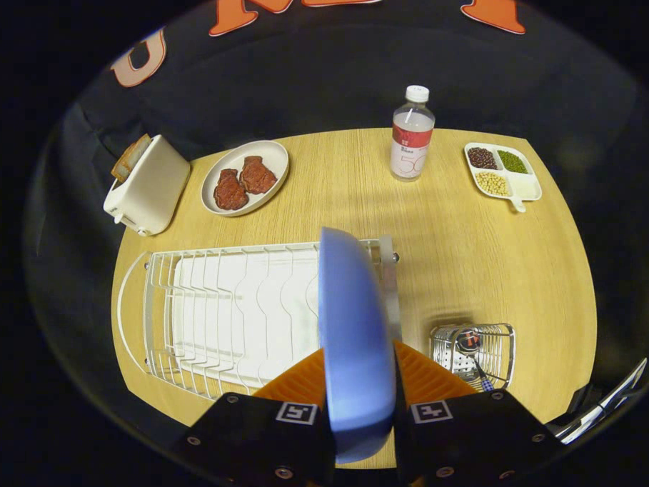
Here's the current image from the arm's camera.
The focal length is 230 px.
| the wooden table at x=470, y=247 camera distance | 315 millimeters |
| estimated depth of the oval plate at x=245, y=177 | 433 millimeters |
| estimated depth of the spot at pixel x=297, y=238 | 381 millimeters |
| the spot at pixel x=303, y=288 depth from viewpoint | 333 millimeters |
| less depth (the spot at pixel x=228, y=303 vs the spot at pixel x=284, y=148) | the spot at pixel x=228, y=303 |
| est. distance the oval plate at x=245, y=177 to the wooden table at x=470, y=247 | 434 millimeters |
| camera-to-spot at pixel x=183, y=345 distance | 341 millimeters |
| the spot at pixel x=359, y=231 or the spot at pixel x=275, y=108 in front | the spot at pixel x=359, y=231 |
